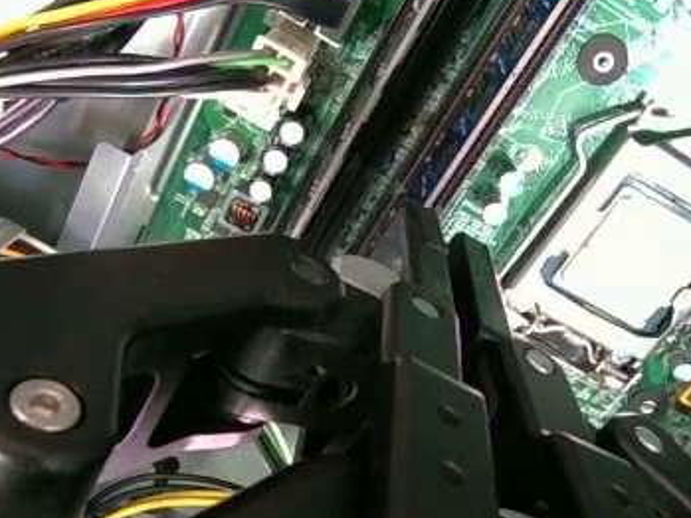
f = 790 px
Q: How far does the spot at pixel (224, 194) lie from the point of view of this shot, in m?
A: 0.214
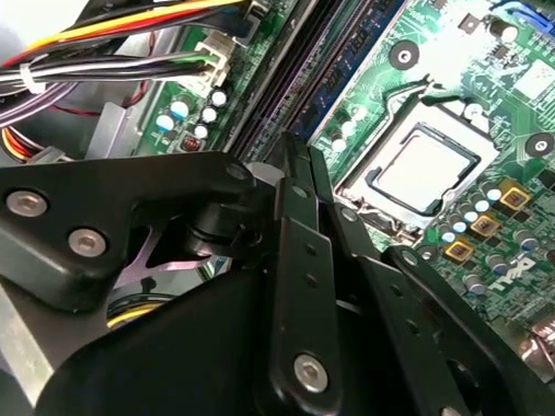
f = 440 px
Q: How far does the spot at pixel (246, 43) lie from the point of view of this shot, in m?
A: 0.167
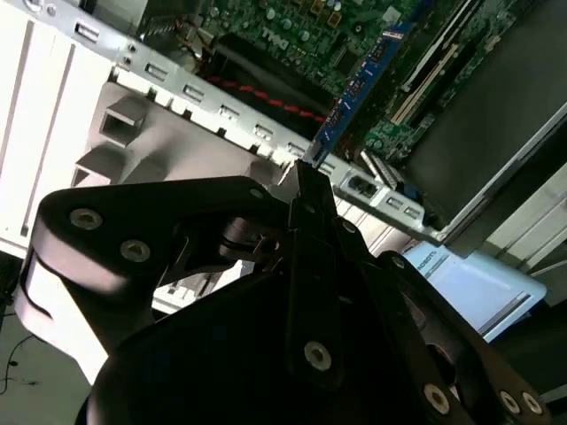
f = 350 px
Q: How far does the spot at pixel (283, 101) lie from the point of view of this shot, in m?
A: 0.208
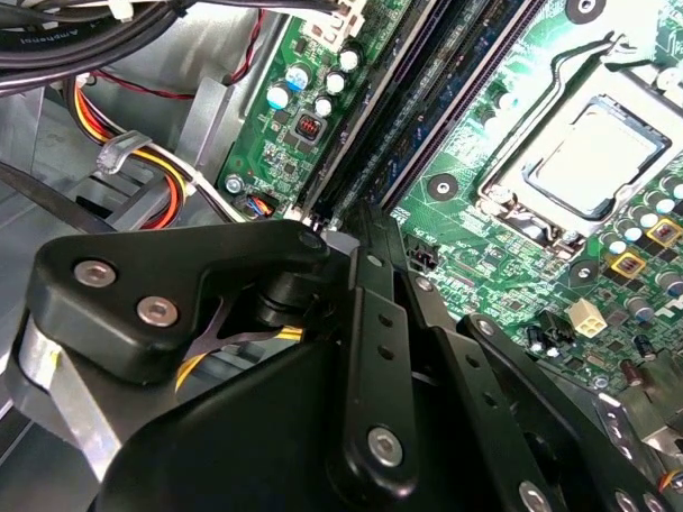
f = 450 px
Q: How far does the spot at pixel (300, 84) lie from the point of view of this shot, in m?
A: 0.154
